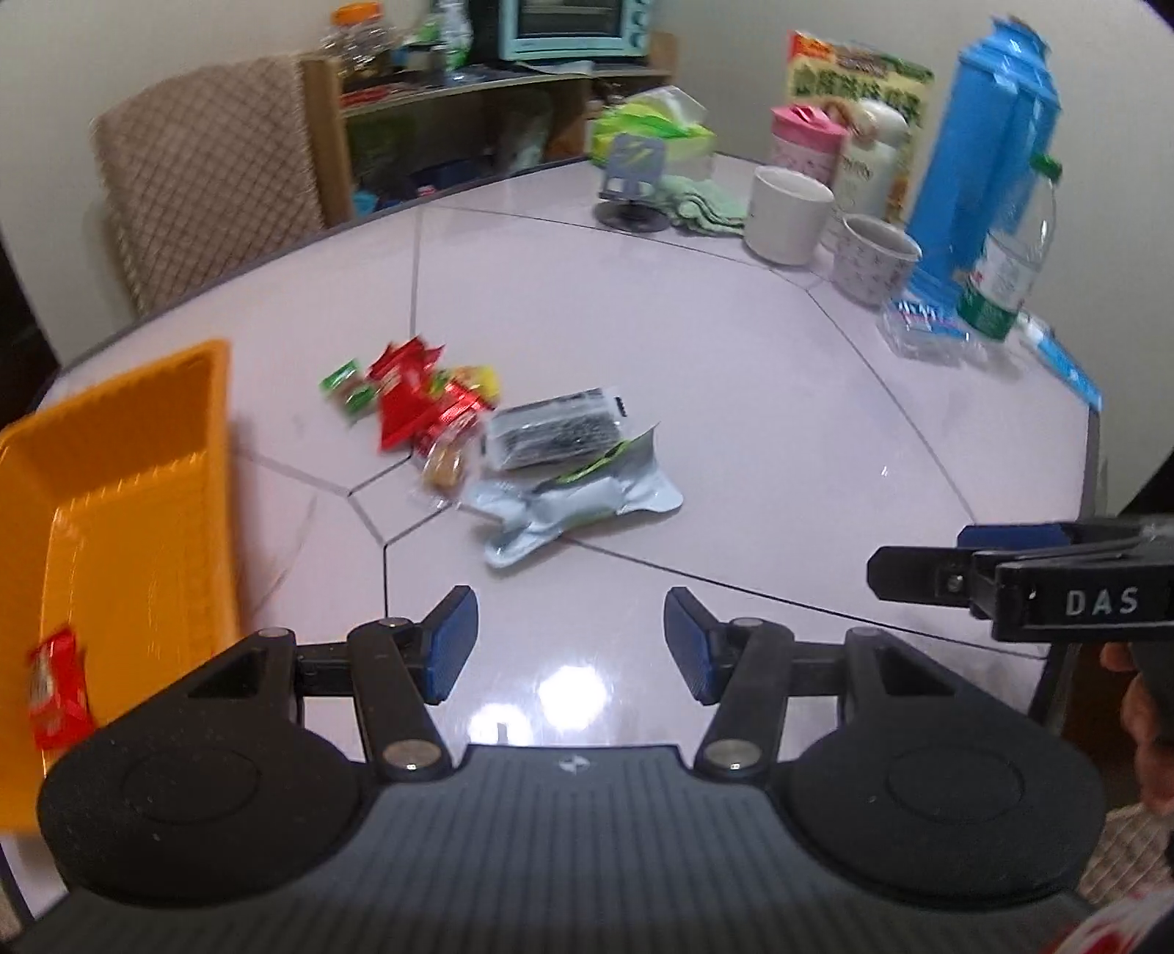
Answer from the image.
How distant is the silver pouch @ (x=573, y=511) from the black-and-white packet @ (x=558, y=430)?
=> 5.3 centimetres
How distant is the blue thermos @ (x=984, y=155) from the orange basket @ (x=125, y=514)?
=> 76.9 centimetres
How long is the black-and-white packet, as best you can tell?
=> 8.3 centimetres
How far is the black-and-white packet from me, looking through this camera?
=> 30.8 centimetres
